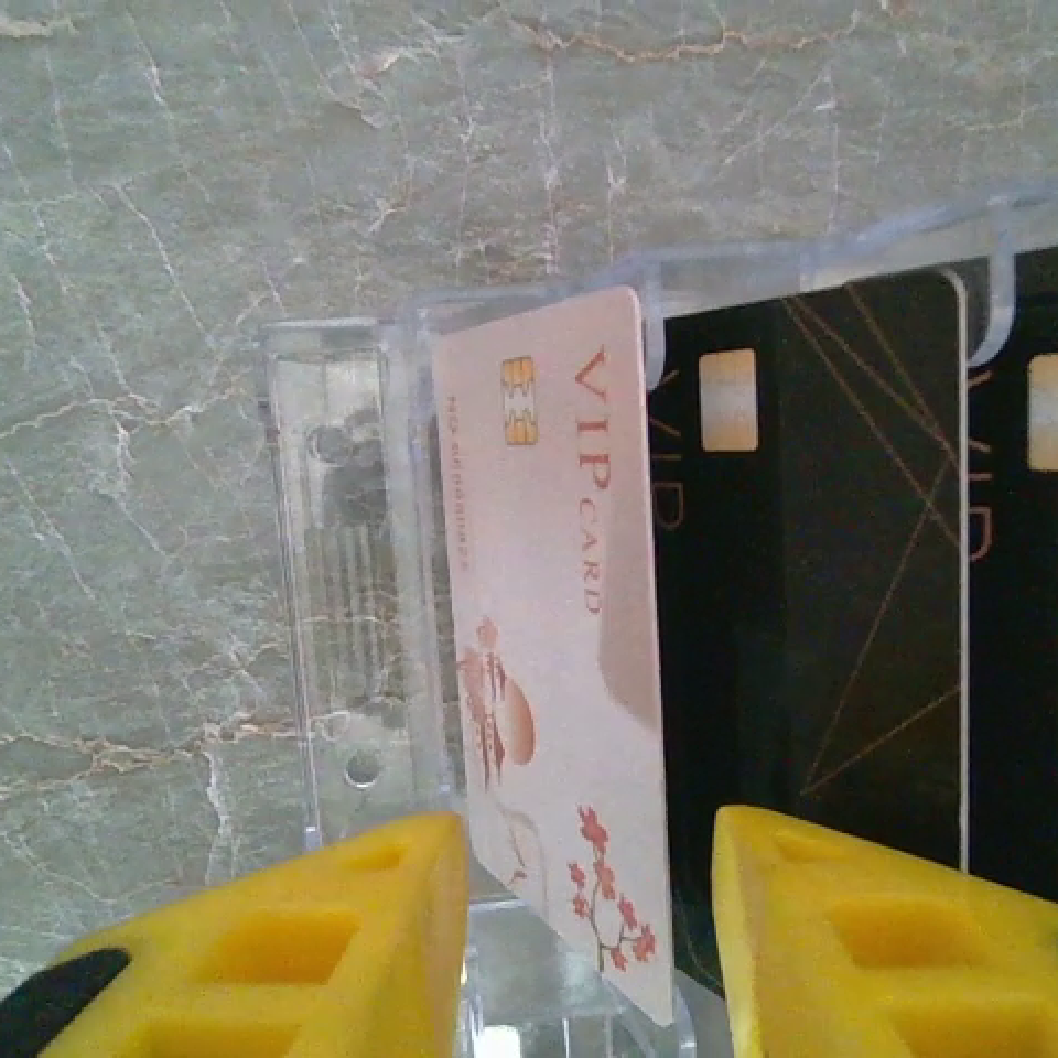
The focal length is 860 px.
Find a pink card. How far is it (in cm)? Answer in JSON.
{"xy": [538, 391], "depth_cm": 10.9}
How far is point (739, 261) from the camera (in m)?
0.164
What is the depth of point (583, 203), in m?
0.160
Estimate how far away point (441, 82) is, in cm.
15.4
